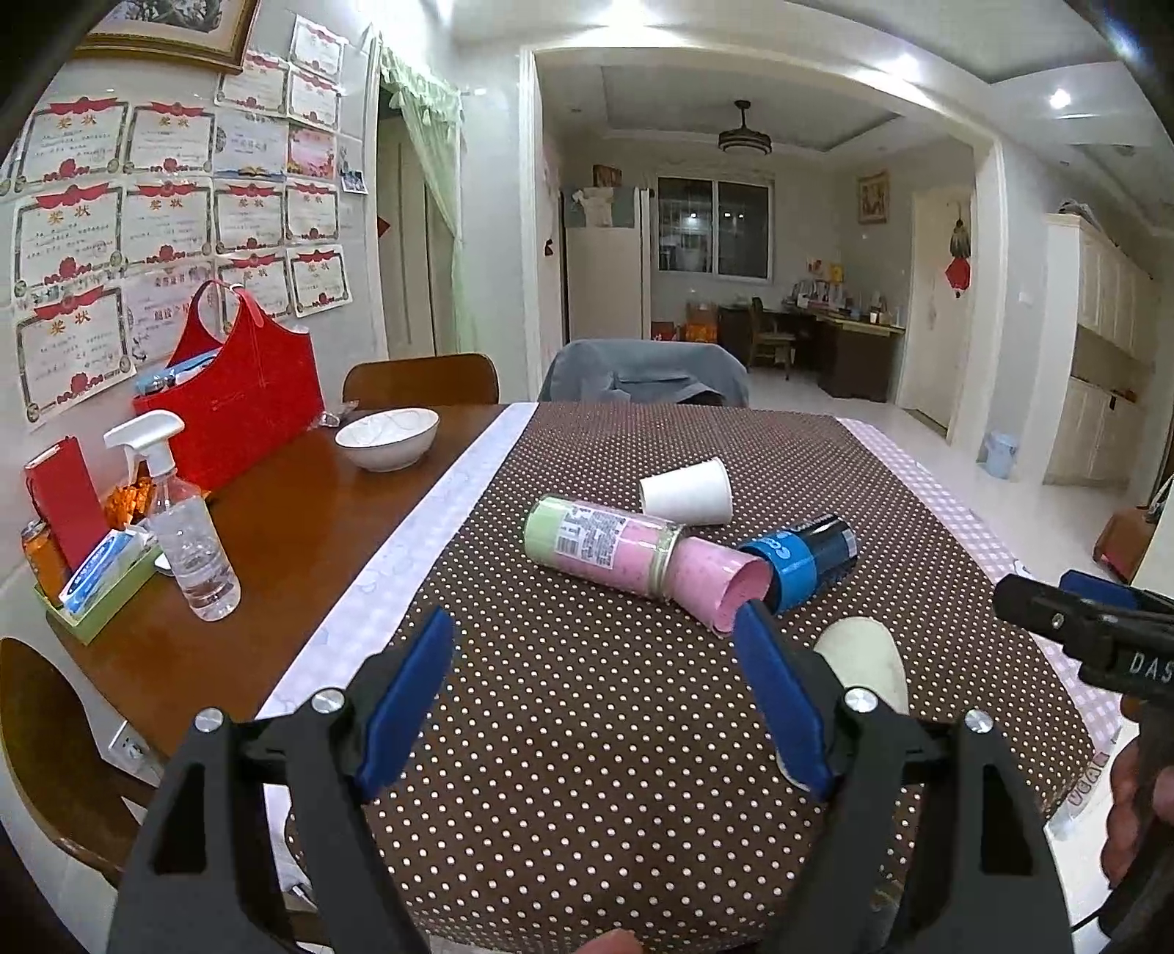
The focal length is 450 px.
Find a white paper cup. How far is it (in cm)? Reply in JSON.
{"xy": [690, 494], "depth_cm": 44.0}
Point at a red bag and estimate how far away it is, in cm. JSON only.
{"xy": [258, 392], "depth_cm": 66.8}
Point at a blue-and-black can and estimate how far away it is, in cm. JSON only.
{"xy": [813, 555], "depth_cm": 32.9}
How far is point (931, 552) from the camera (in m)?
0.403
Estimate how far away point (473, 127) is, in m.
1.797
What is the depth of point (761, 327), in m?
4.304
